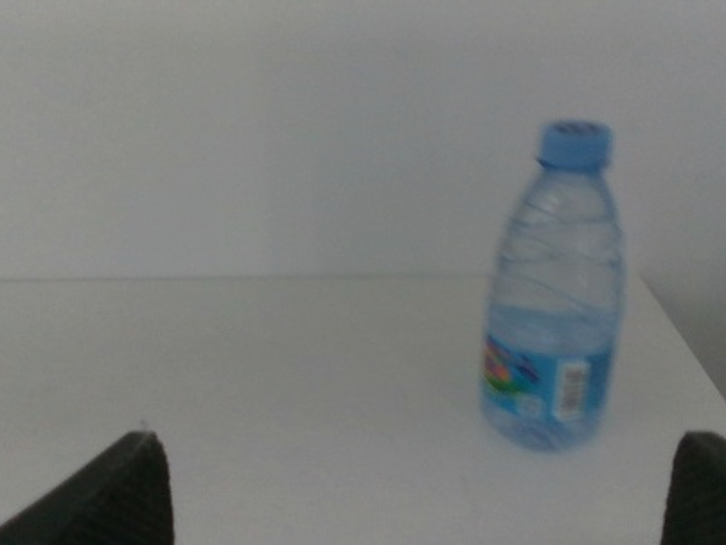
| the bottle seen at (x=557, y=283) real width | 60 millimetres |
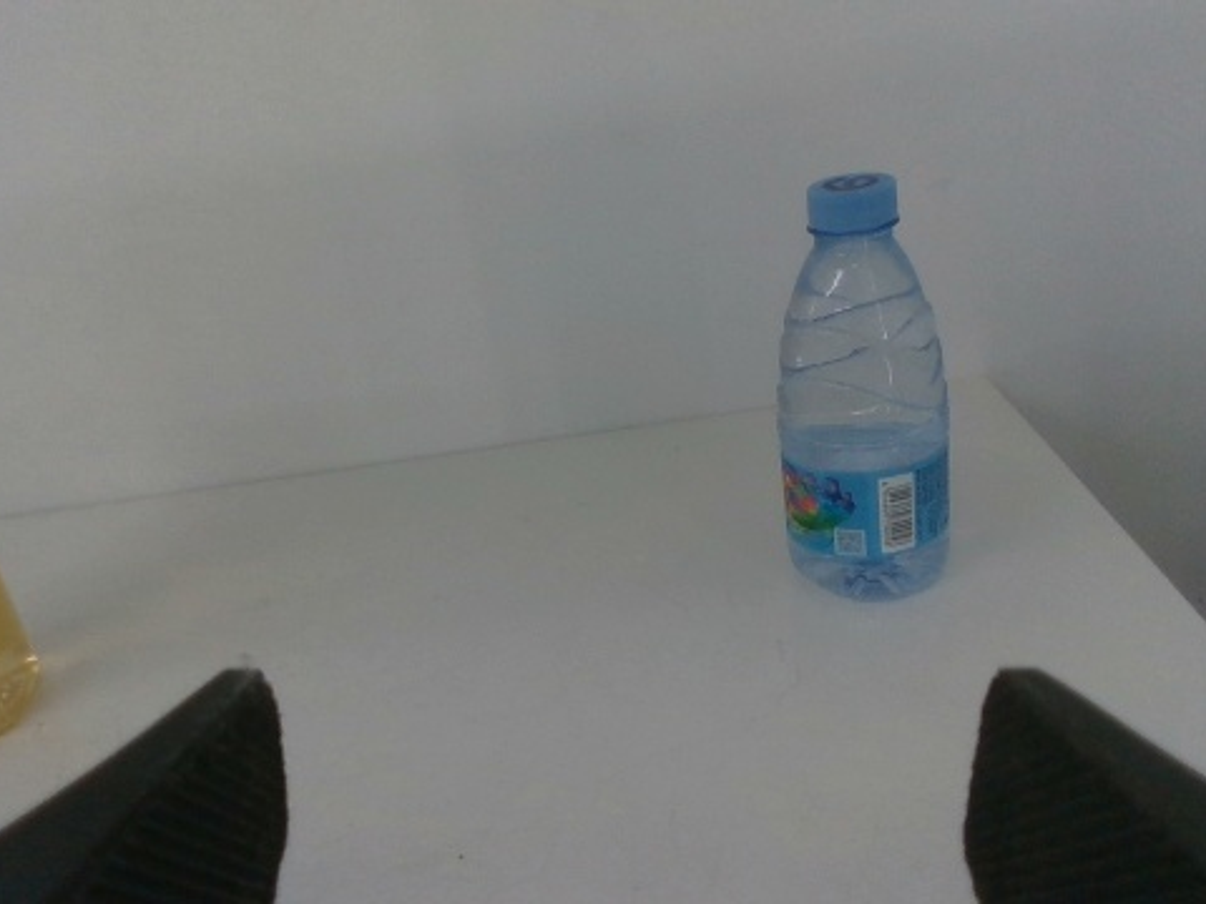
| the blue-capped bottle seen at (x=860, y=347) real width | 61 millimetres |
